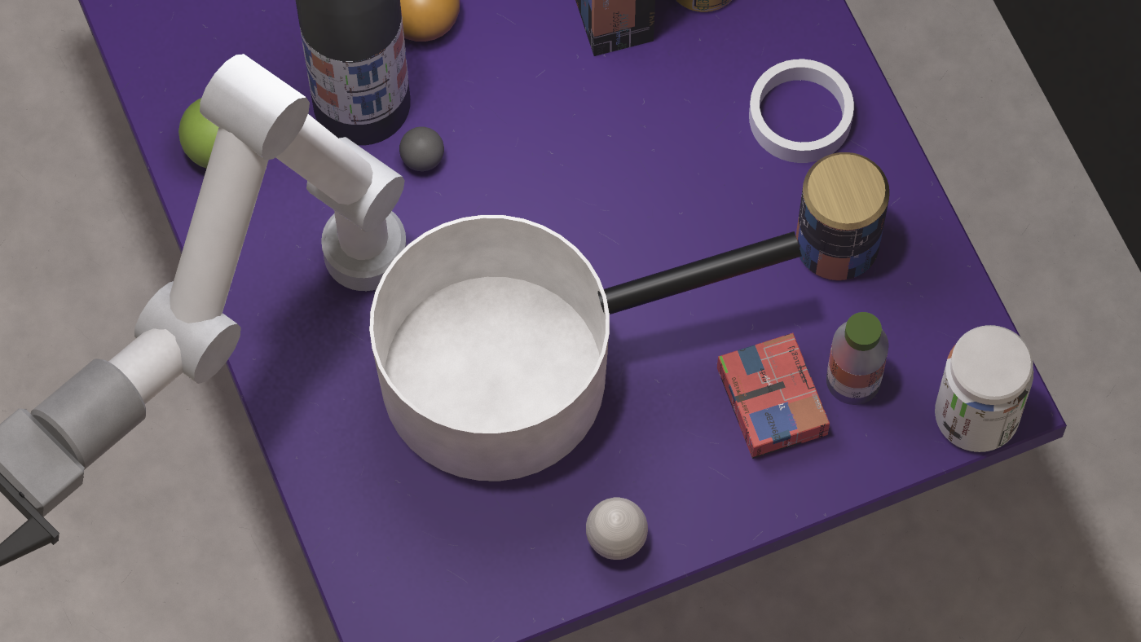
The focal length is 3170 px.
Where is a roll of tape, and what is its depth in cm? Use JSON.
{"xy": [803, 73], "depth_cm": 284.8}
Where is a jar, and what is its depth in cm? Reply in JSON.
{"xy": [984, 389], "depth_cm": 260.8}
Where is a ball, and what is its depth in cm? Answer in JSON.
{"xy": [616, 528], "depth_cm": 262.9}
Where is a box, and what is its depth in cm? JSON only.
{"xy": [773, 395], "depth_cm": 270.4}
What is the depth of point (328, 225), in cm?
276.4
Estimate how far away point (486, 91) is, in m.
2.856
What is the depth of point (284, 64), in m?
2.868
